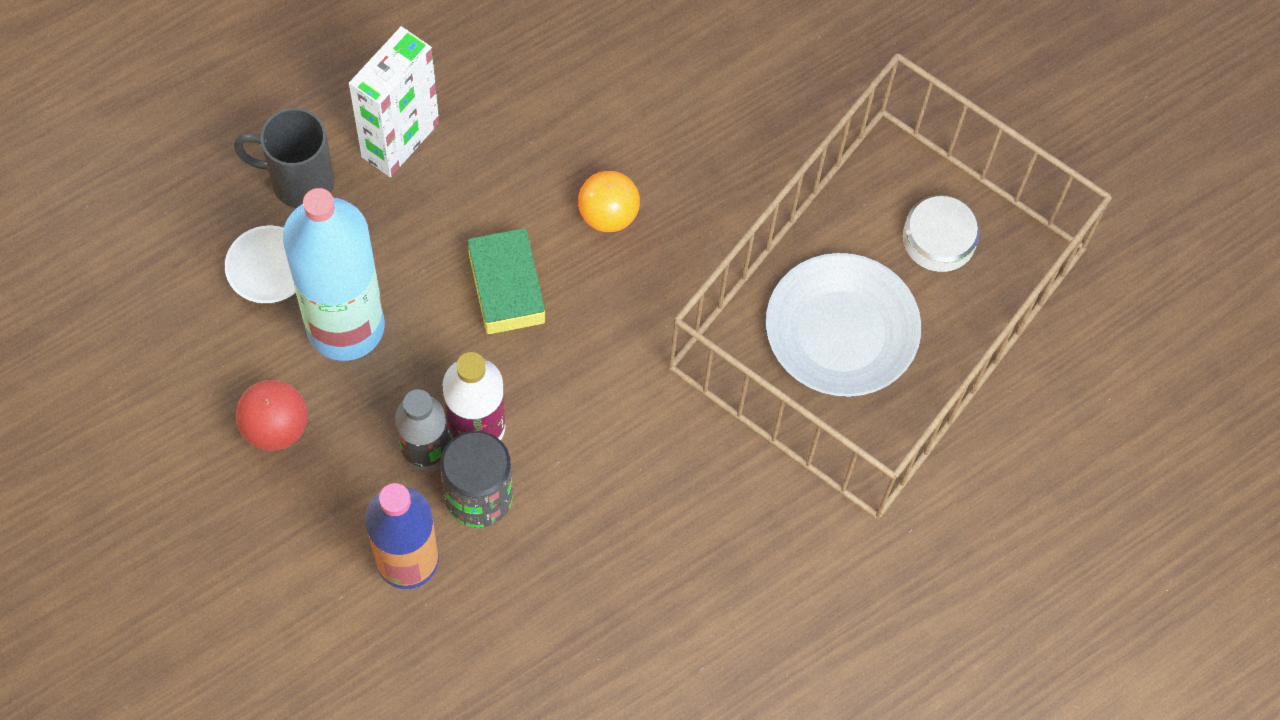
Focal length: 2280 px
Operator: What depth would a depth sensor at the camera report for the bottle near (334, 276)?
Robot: roughly 2.34 m
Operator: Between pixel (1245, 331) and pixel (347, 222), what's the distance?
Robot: roughly 1.03 m
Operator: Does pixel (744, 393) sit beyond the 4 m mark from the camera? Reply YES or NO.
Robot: NO
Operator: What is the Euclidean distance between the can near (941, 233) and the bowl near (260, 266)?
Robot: roughly 0.77 m
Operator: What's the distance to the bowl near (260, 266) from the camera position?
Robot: roughly 2.58 m
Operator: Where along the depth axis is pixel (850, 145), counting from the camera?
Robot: roughly 2.66 m
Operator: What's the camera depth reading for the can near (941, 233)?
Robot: roughly 2.59 m
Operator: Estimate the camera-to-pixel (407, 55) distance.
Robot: roughly 2.49 m
